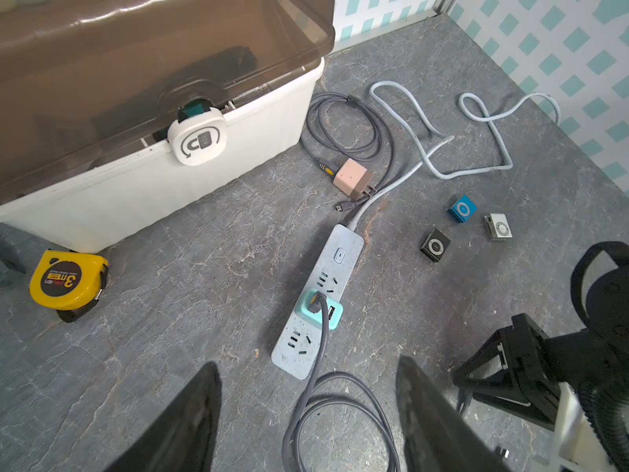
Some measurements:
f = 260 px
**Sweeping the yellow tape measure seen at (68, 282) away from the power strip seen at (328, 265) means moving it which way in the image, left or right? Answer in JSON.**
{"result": "left"}

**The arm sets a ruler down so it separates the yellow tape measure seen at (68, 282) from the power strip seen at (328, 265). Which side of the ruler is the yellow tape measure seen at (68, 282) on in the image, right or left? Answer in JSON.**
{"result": "left"}

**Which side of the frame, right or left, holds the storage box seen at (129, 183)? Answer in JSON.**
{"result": "left"}

